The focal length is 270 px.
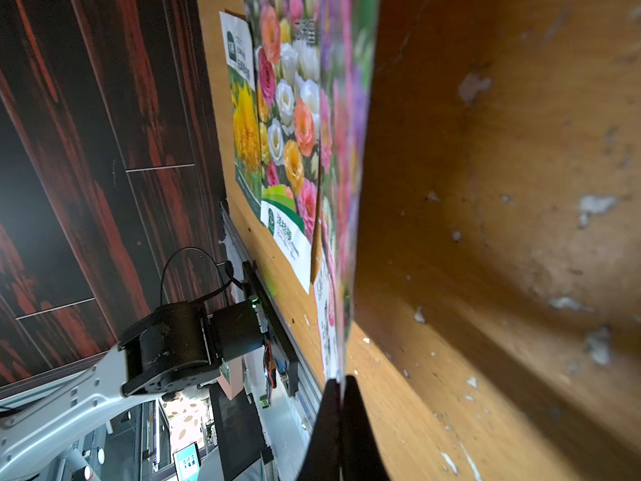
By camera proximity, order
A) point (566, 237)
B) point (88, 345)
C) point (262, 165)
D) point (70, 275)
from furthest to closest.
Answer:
point (88, 345)
point (70, 275)
point (262, 165)
point (566, 237)

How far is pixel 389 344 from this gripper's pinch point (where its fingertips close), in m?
0.048

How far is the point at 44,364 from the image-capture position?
584 millimetres

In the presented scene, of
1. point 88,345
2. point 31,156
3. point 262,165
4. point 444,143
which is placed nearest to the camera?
point 444,143

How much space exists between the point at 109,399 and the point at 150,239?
35.3cm

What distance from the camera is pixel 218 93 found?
386 mm

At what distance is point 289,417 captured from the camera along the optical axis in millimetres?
368

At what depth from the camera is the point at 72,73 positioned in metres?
0.422

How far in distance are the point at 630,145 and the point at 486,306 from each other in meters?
0.050

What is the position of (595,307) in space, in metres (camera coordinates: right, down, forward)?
(0.062, 0.014, 0.058)

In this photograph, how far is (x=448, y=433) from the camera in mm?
109

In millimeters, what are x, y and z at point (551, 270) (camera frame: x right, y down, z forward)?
(57, 7, 64)

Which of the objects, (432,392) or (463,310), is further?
(432,392)

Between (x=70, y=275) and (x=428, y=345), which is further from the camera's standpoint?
(x=70, y=275)

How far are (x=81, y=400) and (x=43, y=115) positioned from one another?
39.6cm

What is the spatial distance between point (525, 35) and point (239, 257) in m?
0.476

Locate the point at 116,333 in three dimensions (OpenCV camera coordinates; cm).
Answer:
(-45.8, 19.4, 62.9)

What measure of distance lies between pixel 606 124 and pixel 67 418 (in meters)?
0.443

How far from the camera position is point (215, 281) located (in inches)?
27.28

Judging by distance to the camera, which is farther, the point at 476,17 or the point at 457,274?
the point at 457,274

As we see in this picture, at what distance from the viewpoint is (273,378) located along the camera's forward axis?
0.341 meters

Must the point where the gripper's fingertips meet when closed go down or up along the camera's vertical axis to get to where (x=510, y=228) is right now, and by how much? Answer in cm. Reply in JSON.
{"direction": "up", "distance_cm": 5.3}

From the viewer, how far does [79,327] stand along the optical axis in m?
0.586

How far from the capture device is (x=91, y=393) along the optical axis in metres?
0.293

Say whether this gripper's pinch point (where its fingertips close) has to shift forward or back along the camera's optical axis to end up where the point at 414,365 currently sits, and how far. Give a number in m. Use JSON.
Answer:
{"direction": "forward", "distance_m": 0.024}

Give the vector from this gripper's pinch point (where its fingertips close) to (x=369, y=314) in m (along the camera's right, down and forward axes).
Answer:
(0.022, -0.013, 0.048)

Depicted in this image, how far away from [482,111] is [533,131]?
0.014 metres
